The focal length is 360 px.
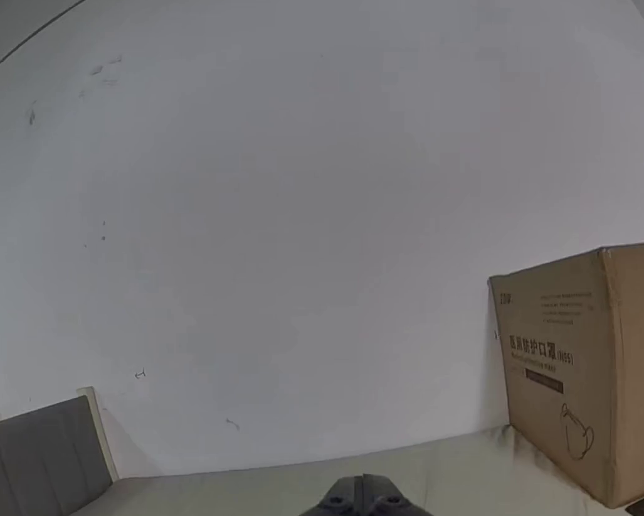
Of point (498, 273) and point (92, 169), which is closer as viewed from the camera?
point (498, 273)

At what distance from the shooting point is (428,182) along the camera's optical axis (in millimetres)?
1157

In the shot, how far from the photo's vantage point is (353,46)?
1.283 metres

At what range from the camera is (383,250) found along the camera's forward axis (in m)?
1.139

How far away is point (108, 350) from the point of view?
1205mm

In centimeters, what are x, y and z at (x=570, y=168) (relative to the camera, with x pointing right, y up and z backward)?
(90.0, 38.1, -110.2)

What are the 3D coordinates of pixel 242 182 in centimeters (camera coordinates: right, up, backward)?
(-27.7, 26.8, -123.6)

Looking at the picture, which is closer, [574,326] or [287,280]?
[574,326]

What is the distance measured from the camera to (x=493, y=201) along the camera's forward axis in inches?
44.16

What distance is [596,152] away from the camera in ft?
3.599

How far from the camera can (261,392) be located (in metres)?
1.110

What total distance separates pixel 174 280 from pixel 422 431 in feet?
3.286

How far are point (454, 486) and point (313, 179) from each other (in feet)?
3.323

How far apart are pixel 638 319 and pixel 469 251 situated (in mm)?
672

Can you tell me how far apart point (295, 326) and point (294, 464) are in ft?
1.558

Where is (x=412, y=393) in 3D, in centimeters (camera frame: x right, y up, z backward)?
(28.9, -42.8, -105.4)

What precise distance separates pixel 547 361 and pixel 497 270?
1.396ft

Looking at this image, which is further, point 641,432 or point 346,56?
point 346,56

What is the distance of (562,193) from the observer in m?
1.094

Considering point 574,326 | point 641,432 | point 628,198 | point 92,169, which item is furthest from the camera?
point 92,169

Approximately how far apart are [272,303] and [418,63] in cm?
104.5

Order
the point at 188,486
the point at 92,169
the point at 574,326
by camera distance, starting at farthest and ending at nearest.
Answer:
1. the point at 92,169
2. the point at 188,486
3. the point at 574,326

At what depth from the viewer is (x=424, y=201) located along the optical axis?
3.769ft
